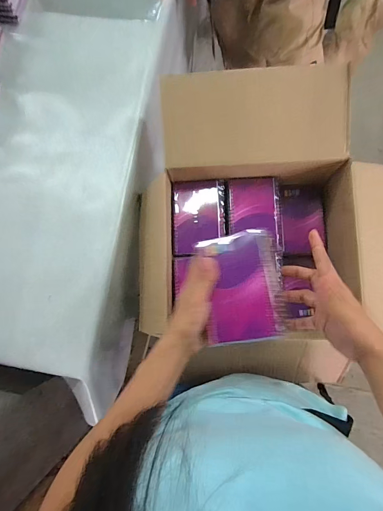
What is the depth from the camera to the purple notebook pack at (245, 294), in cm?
39.5
